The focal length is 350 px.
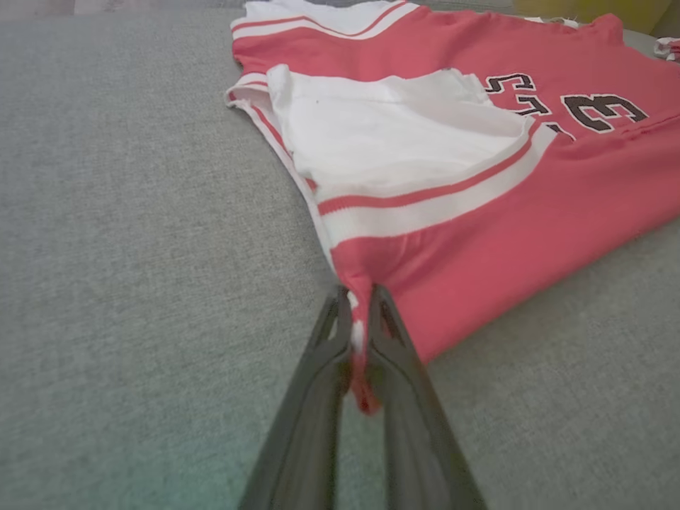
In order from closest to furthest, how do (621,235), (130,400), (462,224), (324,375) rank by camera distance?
(324,375) → (130,400) → (462,224) → (621,235)

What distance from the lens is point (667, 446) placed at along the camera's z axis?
12.0 centimetres

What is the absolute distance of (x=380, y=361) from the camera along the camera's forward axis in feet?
0.243

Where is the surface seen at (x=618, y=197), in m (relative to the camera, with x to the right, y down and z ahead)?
(0.147, -0.031, 0.172)

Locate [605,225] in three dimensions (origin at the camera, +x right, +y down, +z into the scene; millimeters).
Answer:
(130, -15, 159)

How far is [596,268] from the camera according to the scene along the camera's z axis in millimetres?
157

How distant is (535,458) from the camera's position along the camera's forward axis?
111mm

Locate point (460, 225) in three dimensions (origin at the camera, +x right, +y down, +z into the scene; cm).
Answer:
(4.7, -1.1, 13.2)

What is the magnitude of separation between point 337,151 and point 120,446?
12.8 cm

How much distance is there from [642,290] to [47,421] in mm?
241

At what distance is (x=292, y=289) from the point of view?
131mm

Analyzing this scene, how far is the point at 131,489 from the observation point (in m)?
0.093

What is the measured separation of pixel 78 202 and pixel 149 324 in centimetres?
6.6

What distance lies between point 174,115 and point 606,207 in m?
0.224

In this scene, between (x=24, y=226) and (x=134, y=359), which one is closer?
(x=134, y=359)

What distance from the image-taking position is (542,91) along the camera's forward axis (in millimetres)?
238

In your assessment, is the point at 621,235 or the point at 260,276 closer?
the point at 260,276

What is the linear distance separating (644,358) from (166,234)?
20.6 cm

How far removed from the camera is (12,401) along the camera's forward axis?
0.101 m

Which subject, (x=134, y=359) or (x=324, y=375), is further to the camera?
(x=134, y=359)

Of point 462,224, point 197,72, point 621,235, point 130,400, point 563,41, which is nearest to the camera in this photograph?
point 130,400

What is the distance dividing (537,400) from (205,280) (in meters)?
0.131

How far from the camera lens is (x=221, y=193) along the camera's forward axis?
0.503 ft
